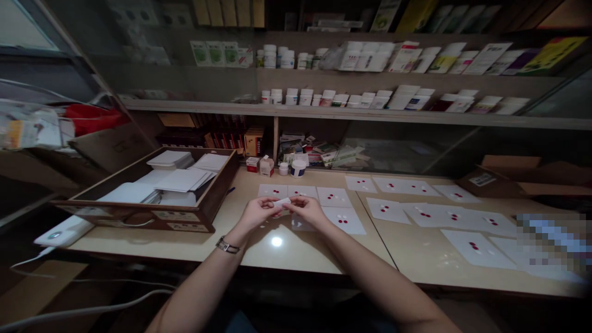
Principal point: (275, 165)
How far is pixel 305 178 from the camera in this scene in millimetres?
582

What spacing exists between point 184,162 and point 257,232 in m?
0.423

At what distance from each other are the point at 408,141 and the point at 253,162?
1.022 meters

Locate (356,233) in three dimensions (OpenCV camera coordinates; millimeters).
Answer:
(218, 243, 393)

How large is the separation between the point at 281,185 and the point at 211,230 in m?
0.277

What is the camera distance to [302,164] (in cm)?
53.0

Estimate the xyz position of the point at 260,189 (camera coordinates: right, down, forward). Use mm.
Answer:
(-51, 113, 514)

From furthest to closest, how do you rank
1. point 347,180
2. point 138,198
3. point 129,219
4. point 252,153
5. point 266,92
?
point 252,153, point 347,180, point 266,92, point 138,198, point 129,219

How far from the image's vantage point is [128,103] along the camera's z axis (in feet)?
1.485

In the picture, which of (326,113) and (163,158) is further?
(163,158)

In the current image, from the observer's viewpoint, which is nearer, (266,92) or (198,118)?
(266,92)

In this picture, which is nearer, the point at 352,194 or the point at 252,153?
the point at 352,194

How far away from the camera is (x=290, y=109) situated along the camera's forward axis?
43.2cm

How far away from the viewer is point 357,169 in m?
0.628

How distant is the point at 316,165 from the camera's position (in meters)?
0.641

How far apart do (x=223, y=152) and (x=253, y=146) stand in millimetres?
142

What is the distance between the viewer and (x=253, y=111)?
17.39 inches

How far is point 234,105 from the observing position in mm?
435

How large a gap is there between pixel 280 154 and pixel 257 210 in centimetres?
39.9

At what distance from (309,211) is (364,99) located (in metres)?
0.451

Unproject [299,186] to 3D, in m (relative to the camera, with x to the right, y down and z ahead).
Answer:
(0.088, 0.104, 0.538)

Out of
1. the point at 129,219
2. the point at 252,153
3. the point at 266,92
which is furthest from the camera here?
the point at 252,153

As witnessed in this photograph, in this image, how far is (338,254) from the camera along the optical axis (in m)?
0.301
